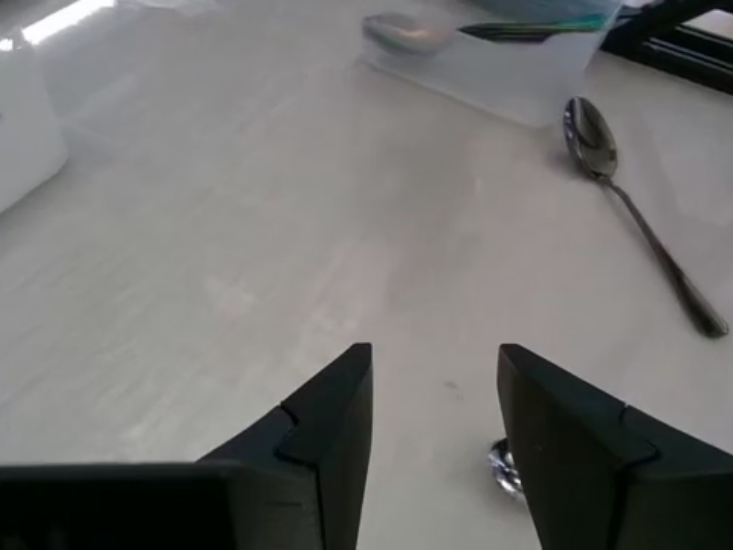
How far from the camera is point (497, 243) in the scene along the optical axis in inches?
12.90

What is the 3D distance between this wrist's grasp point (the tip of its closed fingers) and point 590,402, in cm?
3.9

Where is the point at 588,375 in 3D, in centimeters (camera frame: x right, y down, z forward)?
(12.6, 5.7, 27.3)

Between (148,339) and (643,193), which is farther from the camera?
(643,193)

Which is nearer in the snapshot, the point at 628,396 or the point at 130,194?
the point at 628,396

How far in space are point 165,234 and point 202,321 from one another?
0.07 m

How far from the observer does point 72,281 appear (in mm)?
288

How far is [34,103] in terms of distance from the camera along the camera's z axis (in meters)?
0.30

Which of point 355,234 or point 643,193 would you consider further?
point 643,193

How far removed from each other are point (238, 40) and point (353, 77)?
11.3 centimetres

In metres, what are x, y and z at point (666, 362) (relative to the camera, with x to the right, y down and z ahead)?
(0.176, 0.052, 0.280)

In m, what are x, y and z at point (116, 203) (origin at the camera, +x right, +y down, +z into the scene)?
(-0.161, -0.046, 0.327)

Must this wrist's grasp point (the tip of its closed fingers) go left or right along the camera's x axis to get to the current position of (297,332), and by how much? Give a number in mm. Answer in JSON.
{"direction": "left", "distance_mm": 54}

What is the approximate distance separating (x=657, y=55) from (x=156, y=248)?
48.8 cm

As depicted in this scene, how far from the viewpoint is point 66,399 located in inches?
9.74

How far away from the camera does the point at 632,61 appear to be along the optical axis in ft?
1.58

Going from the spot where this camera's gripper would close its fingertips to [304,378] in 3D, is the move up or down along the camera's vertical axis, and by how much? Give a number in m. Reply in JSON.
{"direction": "down", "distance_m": 0.034}

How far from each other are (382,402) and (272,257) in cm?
11.4

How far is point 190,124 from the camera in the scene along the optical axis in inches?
14.89

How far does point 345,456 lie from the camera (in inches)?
2.92

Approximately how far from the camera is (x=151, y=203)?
1.076ft

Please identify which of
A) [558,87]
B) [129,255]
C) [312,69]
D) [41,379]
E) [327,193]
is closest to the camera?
[41,379]

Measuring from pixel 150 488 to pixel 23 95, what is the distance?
0.33 meters

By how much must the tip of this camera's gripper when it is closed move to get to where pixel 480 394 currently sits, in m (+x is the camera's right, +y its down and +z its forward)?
(0.046, 0.044, 0.154)

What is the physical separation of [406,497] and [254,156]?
0.25 meters

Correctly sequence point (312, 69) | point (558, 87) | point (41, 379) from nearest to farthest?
point (41, 379), point (558, 87), point (312, 69)

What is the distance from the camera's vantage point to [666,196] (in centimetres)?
36.6
